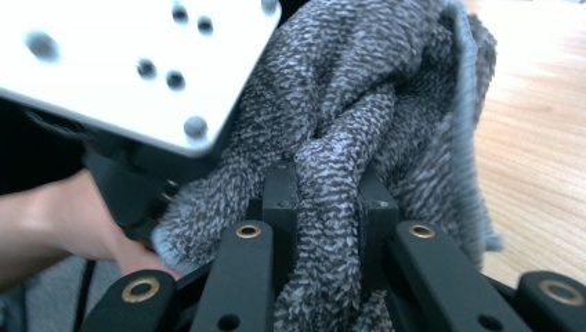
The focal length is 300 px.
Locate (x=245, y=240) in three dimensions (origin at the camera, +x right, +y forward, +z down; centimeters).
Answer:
(-1.1, 6.9, 1.7)

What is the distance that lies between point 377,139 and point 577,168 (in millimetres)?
241

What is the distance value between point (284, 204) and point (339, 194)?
16 millimetres

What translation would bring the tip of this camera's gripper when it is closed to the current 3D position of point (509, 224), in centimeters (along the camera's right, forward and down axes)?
(14.7, 10.1, 3.6)

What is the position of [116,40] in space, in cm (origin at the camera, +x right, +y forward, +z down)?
(-4.4, 7.5, -3.2)

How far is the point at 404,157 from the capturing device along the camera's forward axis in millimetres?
103

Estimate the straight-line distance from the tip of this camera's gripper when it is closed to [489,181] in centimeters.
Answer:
19.9

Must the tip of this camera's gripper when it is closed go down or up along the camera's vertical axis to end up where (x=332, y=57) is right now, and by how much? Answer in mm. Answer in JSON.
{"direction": "up", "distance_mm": 43}

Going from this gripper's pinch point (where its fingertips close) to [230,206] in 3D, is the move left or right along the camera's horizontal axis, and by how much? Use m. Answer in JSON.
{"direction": "left", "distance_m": 0.028}

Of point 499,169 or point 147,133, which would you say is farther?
point 499,169

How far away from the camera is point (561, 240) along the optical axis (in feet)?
0.65

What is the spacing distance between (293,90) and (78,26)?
0.06m

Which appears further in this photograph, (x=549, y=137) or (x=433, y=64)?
(x=549, y=137)

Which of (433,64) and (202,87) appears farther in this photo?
(433,64)

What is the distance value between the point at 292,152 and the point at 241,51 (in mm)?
34

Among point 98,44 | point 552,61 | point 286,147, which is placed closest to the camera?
point 98,44

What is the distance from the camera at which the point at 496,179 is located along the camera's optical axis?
0.796 feet

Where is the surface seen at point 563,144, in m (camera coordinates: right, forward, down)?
(0.229, 0.252, -0.018)

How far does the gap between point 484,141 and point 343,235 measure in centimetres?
25.5

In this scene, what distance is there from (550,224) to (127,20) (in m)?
0.27

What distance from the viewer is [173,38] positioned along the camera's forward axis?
80mm

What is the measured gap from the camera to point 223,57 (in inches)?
3.29

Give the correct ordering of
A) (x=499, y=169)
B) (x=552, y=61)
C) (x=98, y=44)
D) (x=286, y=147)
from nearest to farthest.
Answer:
(x=98, y=44), (x=286, y=147), (x=499, y=169), (x=552, y=61)

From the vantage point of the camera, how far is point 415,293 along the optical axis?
0.06m

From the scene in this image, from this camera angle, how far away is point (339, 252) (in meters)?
0.08

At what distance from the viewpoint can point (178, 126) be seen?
7.6 centimetres

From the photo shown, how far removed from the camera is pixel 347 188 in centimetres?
8.3
